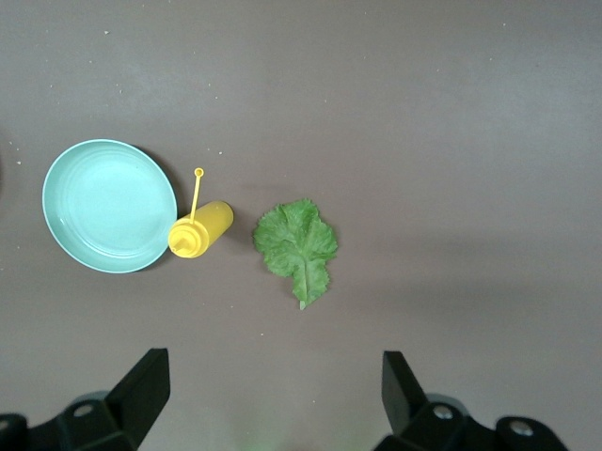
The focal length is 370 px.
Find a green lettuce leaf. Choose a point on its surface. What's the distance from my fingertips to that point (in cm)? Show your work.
Where the fingertips would meet: at (279, 359), depth ~ 16.4 cm
Green lettuce leaf: at (299, 242), depth ~ 54.7 cm
Ahead = object depth - fingertip depth = 54.7 - 16.4 = 38.3 cm
Right of the fingertips ~ 0.5 cm
Down from the fingertips ~ -3.6 cm
Total distance = sqrt(ahead**2 + right**2 + down**2) = sqrt(38.3**2 + 0.5**2 + (-3.6)**2) = 38.5 cm
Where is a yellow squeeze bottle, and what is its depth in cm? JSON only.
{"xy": [200, 228], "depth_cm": 41.5}
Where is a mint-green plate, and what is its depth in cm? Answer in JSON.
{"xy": [108, 207], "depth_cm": 54.9}
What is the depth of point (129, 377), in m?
0.124
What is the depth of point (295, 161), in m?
0.533
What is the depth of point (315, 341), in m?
0.594
